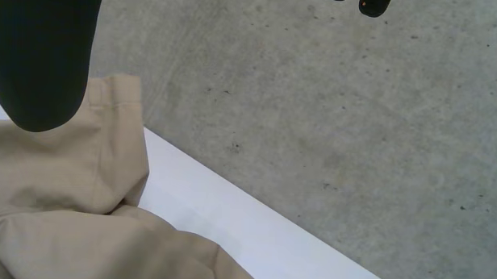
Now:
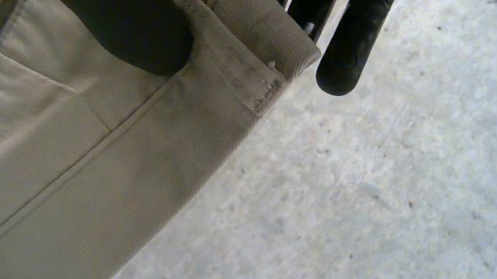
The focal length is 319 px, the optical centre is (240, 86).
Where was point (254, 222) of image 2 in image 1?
[285, 16]
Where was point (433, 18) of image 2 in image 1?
out of view
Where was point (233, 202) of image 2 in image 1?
[260, 3]
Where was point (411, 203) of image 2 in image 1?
out of view
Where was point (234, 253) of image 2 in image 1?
[271, 49]
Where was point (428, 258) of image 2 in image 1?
[464, 3]
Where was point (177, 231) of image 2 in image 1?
[211, 45]
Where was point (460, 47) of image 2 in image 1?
out of view
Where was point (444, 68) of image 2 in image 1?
out of view
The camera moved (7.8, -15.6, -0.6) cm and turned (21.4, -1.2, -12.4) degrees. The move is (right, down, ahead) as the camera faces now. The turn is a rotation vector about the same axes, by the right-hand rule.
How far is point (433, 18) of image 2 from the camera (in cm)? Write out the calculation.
Same point in image 1: out of view, so can't triangulate
Estimated depth: about 70.2 cm
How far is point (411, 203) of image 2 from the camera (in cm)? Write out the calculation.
Same point in image 1: out of view, so can't triangulate
Estimated depth: about 60.4 cm
